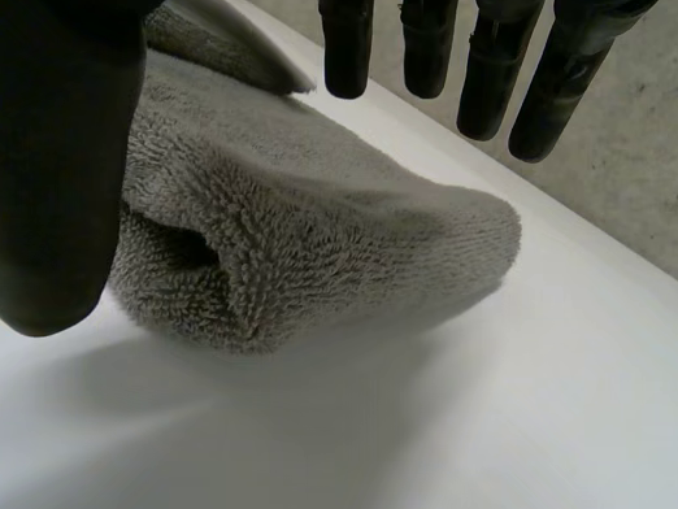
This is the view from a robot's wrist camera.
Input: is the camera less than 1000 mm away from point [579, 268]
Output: Yes
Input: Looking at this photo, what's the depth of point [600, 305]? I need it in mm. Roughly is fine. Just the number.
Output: 426
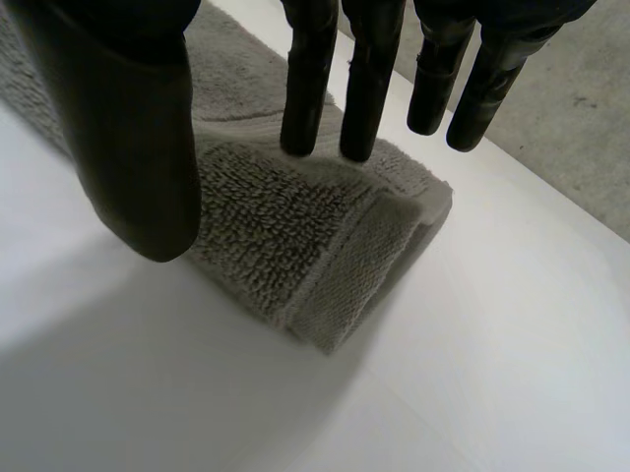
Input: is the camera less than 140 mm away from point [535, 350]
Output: No
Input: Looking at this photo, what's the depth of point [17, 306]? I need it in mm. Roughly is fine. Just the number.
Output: 176
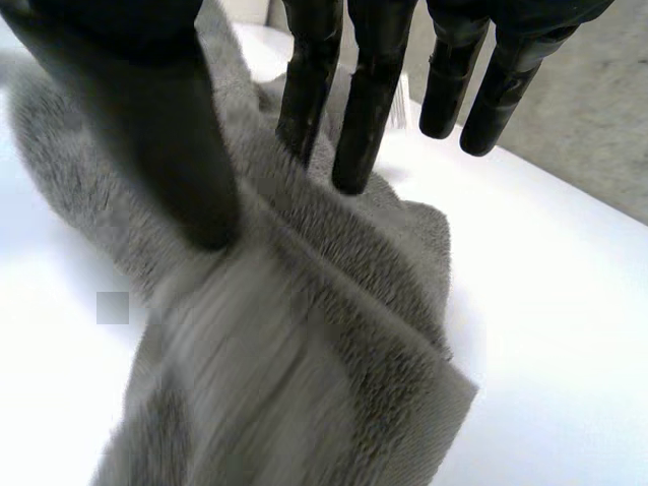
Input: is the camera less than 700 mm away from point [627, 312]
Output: Yes
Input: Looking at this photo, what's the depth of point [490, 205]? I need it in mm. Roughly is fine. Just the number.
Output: 462
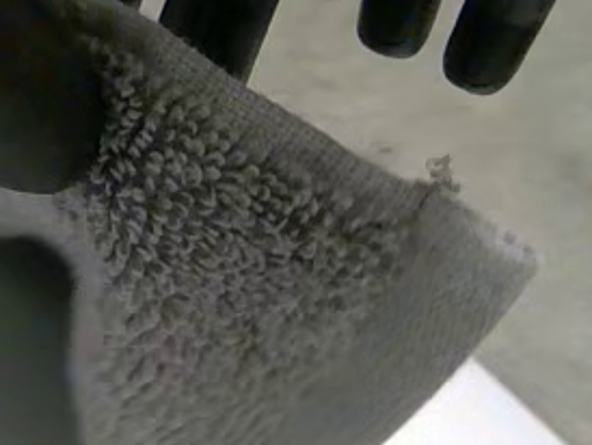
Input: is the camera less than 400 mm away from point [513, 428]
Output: No
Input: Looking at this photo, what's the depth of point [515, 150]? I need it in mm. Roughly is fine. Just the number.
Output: 681
